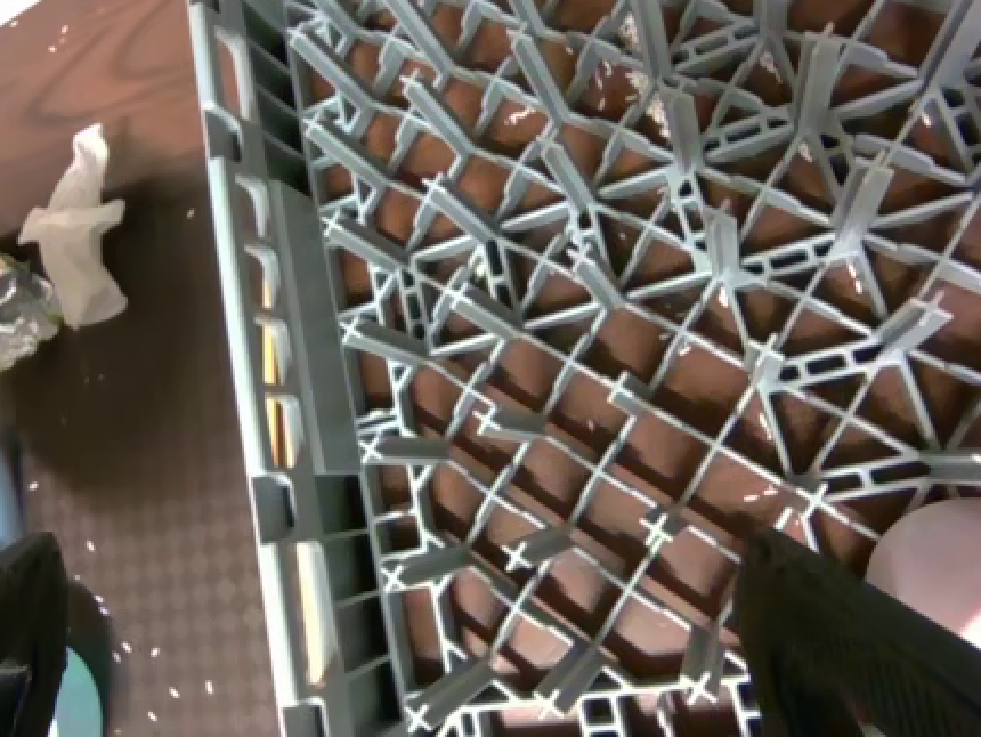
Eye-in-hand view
Input: the move, not forward, that aims the claw at the grey rack @ (961, 128)?
Output: Roughly 236 millimetres to the right and 16 millimetres up.
Input: Forward gap along the tool axis between gripper tips and the grey rack @ (961, 128)?
Output: The grey rack @ (961, 128): 253 millimetres.
